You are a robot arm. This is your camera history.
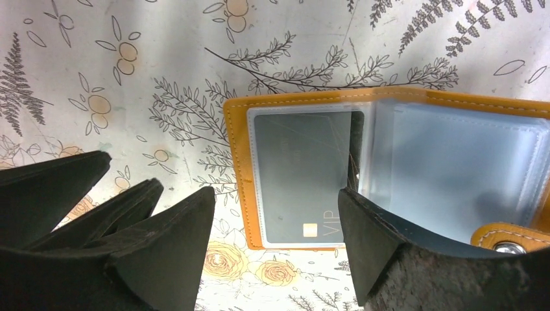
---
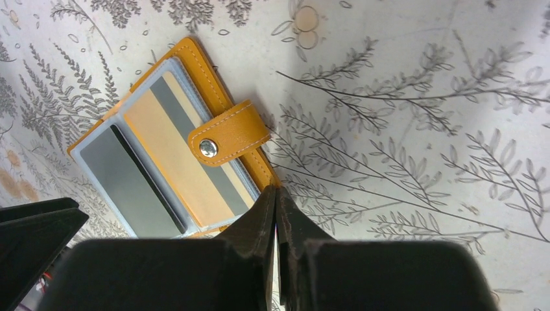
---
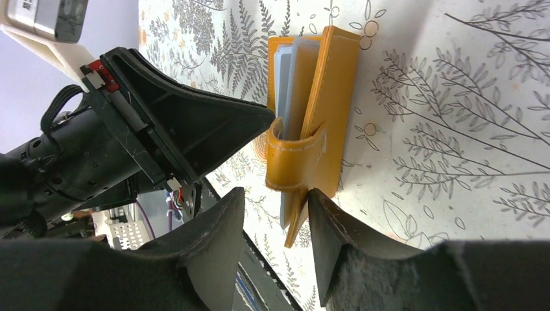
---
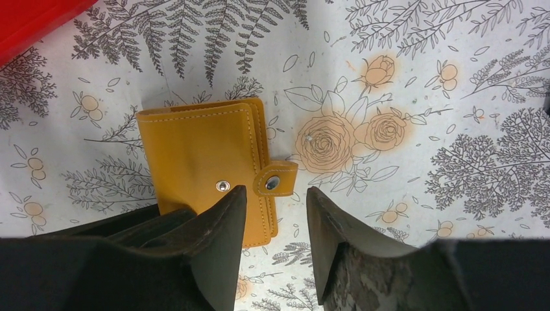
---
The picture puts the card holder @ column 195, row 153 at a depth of 16.8 cm.
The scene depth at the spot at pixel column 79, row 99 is 17.5 cm.
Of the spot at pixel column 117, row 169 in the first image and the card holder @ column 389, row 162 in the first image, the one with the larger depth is the spot at pixel column 117, row 169 in the first image.
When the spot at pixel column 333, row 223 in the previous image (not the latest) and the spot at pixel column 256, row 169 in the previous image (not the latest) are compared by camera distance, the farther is the spot at pixel column 256, row 169 in the previous image (not the latest).
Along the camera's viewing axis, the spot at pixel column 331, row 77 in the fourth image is 17.4 cm out.
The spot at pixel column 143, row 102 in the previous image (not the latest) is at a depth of 17.6 cm.
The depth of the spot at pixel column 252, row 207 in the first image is 17.0 cm.
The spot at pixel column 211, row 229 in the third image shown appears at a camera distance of 8.8 cm.
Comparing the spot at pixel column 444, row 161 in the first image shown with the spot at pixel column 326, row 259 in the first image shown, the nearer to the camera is the spot at pixel column 444, row 161 in the first image shown.
